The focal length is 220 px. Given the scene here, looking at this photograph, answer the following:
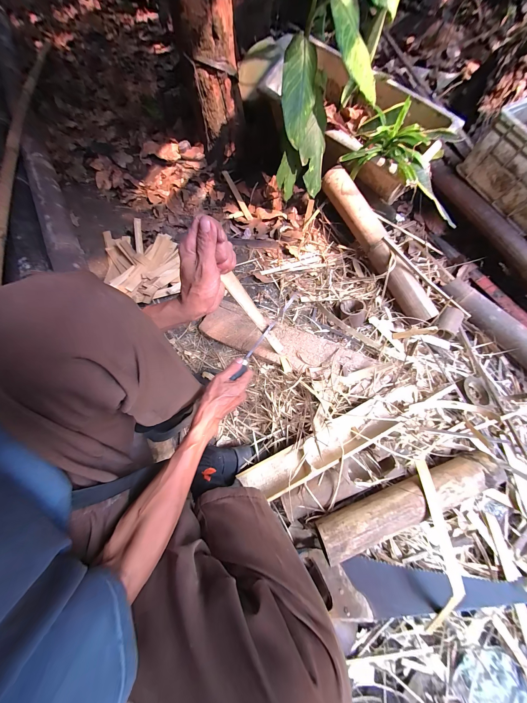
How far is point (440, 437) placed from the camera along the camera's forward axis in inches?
21.94

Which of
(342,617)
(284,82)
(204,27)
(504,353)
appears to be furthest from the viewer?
(204,27)

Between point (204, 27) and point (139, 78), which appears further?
point (139, 78)

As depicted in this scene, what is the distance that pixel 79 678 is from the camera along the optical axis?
18.1cm

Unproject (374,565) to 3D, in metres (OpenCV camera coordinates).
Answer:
(0.243, 0.468, 0.487)

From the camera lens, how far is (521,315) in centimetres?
67.1

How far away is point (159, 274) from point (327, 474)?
0.758 meters

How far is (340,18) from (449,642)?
4.486ft

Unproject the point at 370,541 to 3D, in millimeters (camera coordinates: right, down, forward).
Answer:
(213, 376, 442)

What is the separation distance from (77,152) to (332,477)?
178.7cm

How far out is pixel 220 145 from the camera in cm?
98.6

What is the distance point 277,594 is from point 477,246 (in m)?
1.073

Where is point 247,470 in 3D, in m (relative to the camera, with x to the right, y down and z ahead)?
(-0.038, 0.284, 0.530)

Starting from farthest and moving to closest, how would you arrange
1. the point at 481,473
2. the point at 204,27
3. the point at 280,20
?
1. the point at 280,20
2. the point at 204,27
3. the point at 481,473

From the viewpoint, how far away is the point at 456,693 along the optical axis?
0.450m

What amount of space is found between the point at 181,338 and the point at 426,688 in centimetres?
97.3

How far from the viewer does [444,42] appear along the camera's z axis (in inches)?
37.14

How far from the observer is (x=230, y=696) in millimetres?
199

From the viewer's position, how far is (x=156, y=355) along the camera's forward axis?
27.2cm

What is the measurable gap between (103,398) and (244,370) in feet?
0.951

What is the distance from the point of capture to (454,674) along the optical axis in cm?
45.5

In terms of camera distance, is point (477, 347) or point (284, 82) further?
point (477, 347)

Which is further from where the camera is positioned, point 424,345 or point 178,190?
point 178,190
